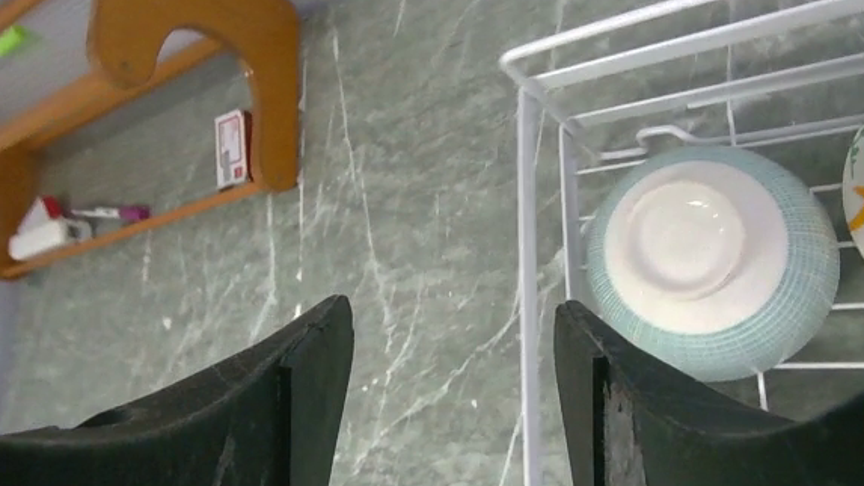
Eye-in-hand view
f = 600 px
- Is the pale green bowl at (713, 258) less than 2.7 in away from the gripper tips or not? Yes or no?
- no
